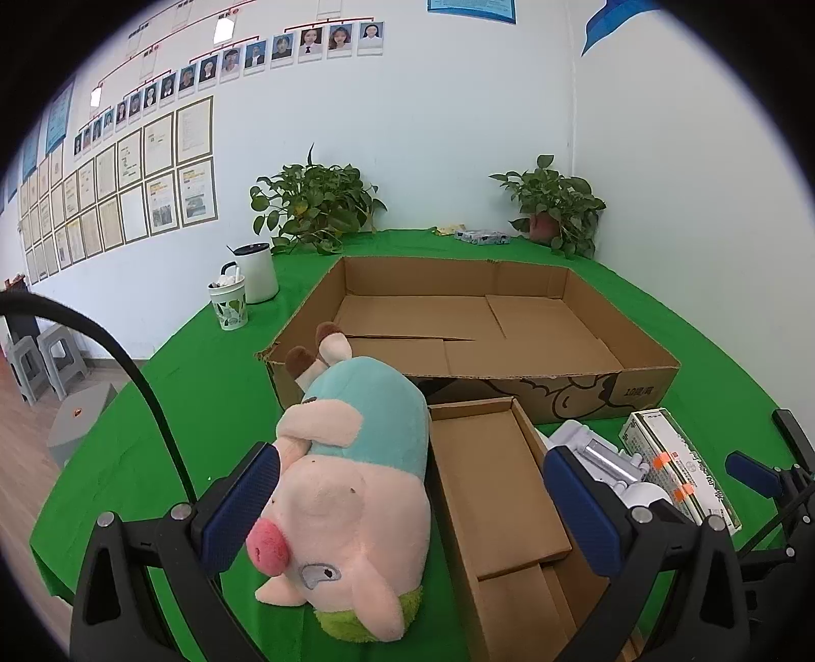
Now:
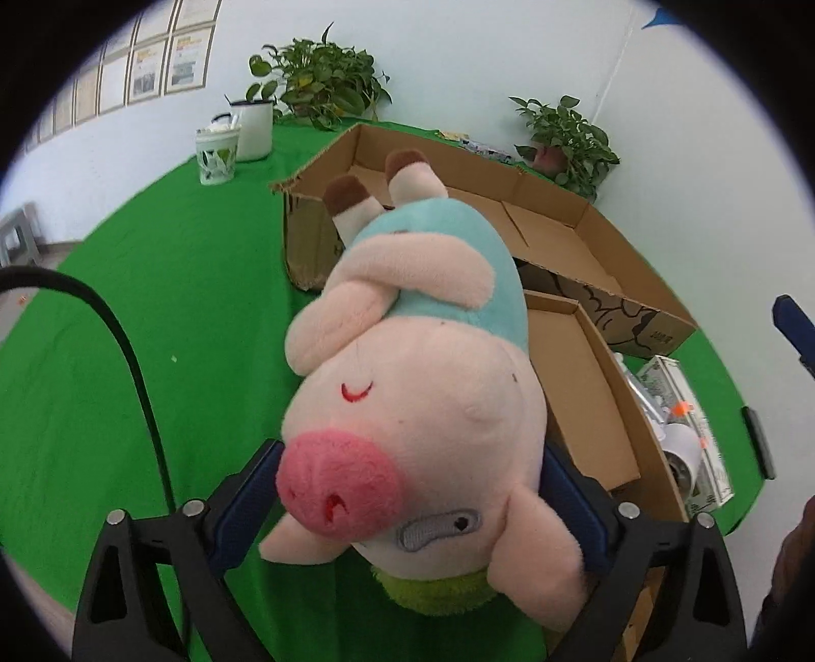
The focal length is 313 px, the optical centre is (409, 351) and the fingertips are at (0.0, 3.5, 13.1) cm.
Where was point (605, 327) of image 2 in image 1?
[565, 405]
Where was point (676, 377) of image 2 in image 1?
[658, 427]
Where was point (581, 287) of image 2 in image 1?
[519, 382]
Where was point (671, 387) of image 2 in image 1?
[649, 441]
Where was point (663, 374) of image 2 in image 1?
[641, 430]
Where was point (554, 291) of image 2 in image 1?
[489, 394]
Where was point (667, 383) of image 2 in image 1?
[645, 438]
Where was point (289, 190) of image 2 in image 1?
[267, 358]
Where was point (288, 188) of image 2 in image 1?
[267, 356]
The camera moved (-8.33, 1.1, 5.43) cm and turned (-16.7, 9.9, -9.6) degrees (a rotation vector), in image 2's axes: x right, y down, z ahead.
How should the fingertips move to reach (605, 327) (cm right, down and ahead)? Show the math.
In image 1: (565, 405)
Lens distortion: too large to triangulate
Depth by eye ~ 25.0 cm
Right of the camera ~ 18.3 cm
Down from the camera ~ -2.2 cm
Offset = (right, down, depth) - fingertips = (18.3, -2.2, 25.0) - (0.0, 3.5, 13.1) = (18.3, -5.7, 11.9) cm
If I closed now, would that point be between the fingertips? no
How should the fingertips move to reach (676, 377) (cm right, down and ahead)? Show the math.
In image 1: (658, 427)
Lens distortion: too large to triangulate
Depth by eye ~ 20.7 cm
Right of the camera ~ 24.4 cm
Down from the camera ~ 2.4 cm
Offset = (right, down, depth) - fingertips = (24.4, 2.4, 20.7) - (0.0, 3.5, 13.1) = (24.4, -1.1, 7.6) cm
If I closed now, would that point be between the fingertips? no
